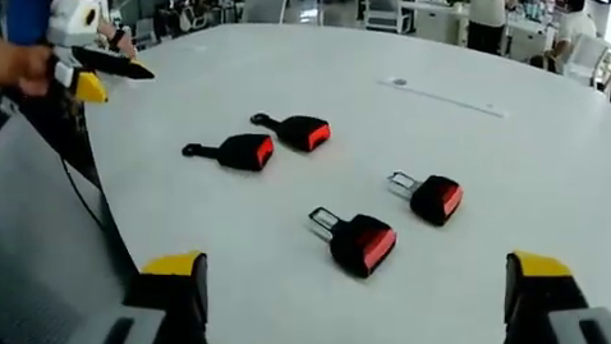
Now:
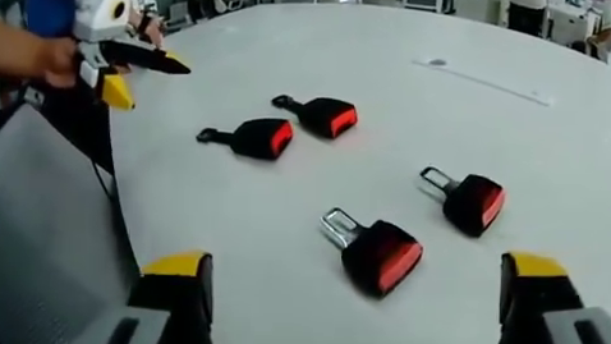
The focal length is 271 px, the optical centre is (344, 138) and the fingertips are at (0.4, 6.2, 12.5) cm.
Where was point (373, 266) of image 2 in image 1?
[357, 251]
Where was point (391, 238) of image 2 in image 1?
[370, 228]
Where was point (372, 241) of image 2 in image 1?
[353, 231]
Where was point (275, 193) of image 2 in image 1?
[260, 200]
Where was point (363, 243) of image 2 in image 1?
[346, 234]
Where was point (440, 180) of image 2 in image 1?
[406, 182]
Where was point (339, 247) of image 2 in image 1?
[325, 239]
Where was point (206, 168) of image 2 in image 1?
[193, 180]
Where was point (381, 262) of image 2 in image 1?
[363, 248]
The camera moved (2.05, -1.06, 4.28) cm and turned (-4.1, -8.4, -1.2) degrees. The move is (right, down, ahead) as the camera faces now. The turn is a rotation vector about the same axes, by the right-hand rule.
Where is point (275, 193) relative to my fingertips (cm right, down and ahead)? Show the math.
In image 1: (260, 200)
Lens distortion: small
With the camera's turn undone = (260, 200) rotated by (4.1, 8.4, 1.2) degrees = (302, 177)
Disparity in x = 302 − 275 = 27 px
Pixels from centre = 302 − 344 = -42 px
Depth = (focal length × move right − pixels from centre × move ahead) / disparity = (271 × 2.05 − (-42) × 4.28) / 27 = (555.55 − (-179.76)) / 27 = 735.31 / 27 = 27.2 cm
Right of the camera ≈ -7.2 cm
Down from the camera ≈ 5.8 cm
From the fingertips = (right, down, depth) − fingertips = (-7.2, 5.8, 27.2) − (0.4, 6.2, 12.5) = (-7.6, -0.4, 14.7) cm
Between the fingers? no
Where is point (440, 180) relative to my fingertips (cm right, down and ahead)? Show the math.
In image 1: (406, 182)
Lens distortion: too large to triangulate
Estimated depth ≈ 26.0 cm
Right of the camera ≈ 9.7 cm
Down from the camera ≈ 4.3 cm
From the fingertips = (right, down, depth) − fingertips = (9.7, 4.3, 26.0) − (0.4, 6.2, 12.5) = (9.3, -1.9, 13.5) cm
Between the fingers? no
